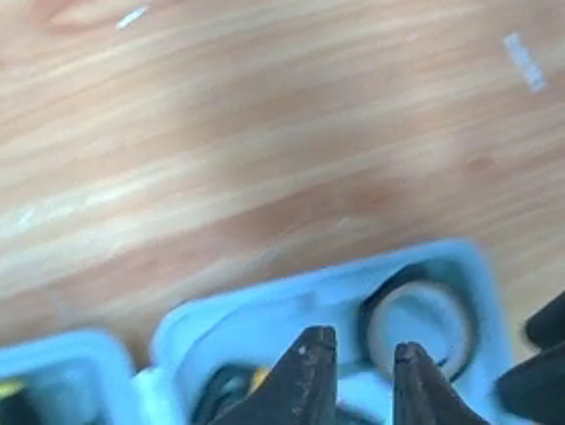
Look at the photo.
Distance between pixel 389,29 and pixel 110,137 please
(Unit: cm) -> 11.5
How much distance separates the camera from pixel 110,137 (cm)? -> 28.6
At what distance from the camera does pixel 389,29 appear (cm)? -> 31.4
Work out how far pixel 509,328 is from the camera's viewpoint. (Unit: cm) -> 30.5
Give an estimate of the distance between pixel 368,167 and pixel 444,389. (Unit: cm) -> 19.6
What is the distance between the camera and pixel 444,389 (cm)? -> 11.3
